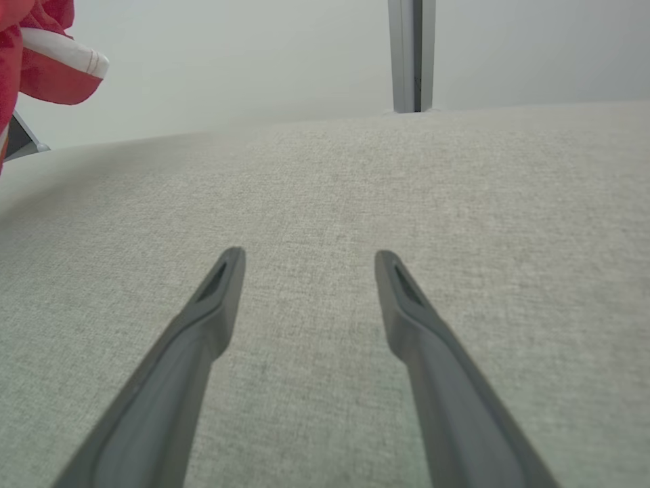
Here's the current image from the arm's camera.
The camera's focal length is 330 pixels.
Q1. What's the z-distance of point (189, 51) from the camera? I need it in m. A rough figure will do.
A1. 0.58 m

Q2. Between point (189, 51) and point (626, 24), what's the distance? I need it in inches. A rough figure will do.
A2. 26 in

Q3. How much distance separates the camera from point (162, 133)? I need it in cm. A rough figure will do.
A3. 73 cm

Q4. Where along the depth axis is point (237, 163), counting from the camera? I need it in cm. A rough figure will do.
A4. 26 cm

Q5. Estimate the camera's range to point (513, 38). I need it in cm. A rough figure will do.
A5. 46 cm

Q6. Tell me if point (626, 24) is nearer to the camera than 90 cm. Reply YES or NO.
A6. YES

